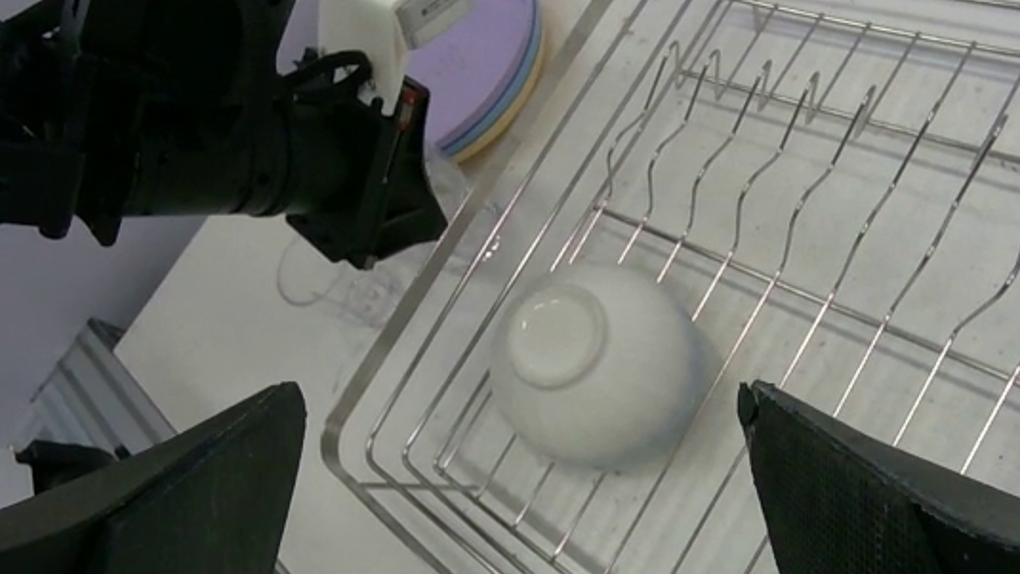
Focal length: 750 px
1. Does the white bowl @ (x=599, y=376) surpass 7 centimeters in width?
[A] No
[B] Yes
B
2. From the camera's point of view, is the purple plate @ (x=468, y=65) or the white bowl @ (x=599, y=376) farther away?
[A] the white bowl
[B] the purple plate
B
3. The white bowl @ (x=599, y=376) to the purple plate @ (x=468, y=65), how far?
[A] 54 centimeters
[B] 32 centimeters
B
